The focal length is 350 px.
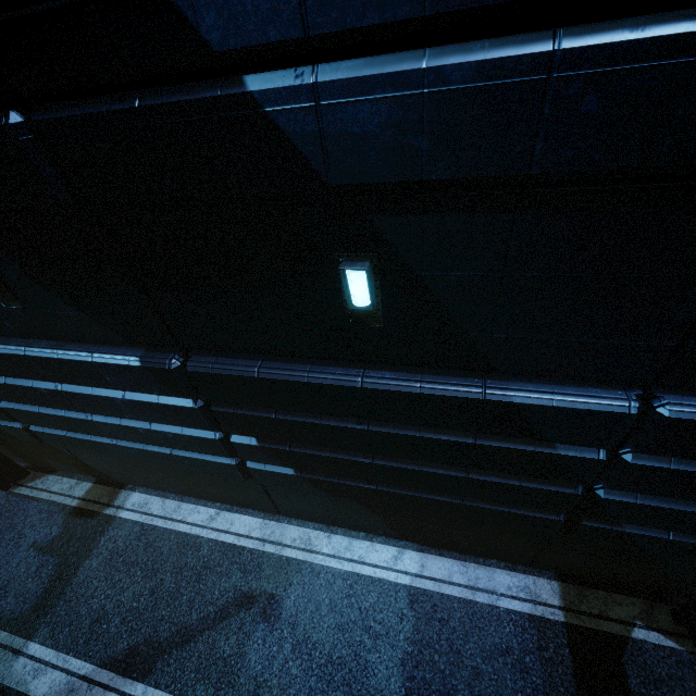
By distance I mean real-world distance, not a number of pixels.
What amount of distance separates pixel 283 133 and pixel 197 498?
399 inches

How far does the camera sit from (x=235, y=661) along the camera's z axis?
283 inches

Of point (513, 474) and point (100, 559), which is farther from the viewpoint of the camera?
point (100, 559)

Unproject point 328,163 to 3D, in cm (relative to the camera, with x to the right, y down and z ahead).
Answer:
(-15, -146, 275)

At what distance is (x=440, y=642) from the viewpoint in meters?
7.00

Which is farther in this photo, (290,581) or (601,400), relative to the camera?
(290,581)

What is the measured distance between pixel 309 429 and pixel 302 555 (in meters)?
4.84

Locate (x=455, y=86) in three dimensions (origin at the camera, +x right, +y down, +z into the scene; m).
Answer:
(0.69, -1.69, 2.25)

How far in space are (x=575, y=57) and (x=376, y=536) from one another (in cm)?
917

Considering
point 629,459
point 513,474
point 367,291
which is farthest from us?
point 513,474

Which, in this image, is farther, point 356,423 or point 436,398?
point 356,423

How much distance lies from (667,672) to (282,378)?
8.77 m

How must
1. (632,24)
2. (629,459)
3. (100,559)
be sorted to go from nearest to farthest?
(632,24) → (629,459) → (100,559)

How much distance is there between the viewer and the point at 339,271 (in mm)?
3438

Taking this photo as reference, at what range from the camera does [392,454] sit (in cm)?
546

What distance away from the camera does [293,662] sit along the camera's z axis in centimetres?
705

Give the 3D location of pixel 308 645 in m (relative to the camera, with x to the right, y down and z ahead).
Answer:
(-0.82, 6.18, 7.23)

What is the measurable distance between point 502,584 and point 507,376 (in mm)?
6024

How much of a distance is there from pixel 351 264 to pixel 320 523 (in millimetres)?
7791

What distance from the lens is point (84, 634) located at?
786 centimetres

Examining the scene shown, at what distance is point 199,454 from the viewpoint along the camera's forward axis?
7359mm

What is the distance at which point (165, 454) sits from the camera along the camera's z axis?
762 cm

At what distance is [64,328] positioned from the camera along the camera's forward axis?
5.60m
